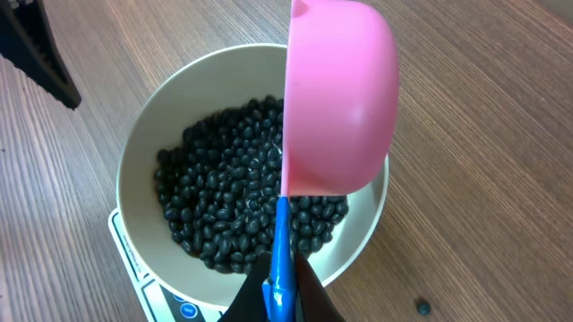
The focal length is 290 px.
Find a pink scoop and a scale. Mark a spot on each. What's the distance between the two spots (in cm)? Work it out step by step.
Pink scoop: at (341, 88), depth ≈ 8.9 cm
Scale: at (166, 308), depth ≈ 23.9 cm
Gap across the image ≈ 18.5 cm
Depth gap = 23.9 - 8.9 = 15.0 cm
Straight-line distance = √(gap across the image² + depth gap²) = √(18.5² + 15.0²) = 23.8 cm
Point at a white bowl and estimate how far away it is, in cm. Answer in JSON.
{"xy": [237, 74], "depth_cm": 21.6}
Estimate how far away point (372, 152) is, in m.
0.095
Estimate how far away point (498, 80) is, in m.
0.273
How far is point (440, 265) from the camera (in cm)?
23.4
